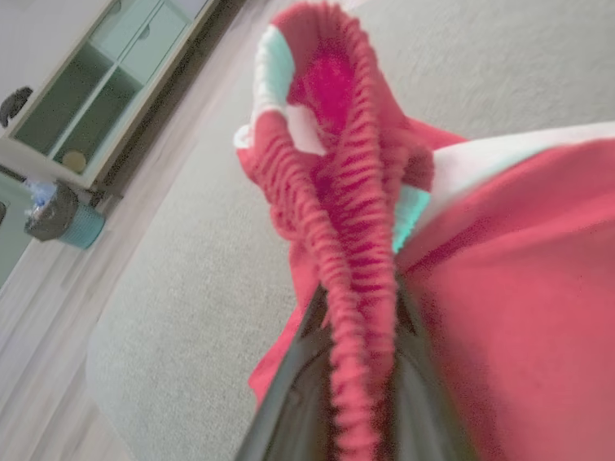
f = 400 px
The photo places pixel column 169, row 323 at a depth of 0.34 metres.
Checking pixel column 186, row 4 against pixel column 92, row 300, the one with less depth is pixel column 92, row 300.
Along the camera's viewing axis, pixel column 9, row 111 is 1.96 metres out.
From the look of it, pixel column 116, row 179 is 2.26 metres from the camera.
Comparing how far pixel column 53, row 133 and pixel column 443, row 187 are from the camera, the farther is pixel column 53, row 133.
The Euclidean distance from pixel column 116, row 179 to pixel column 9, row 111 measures 0.52 metres.
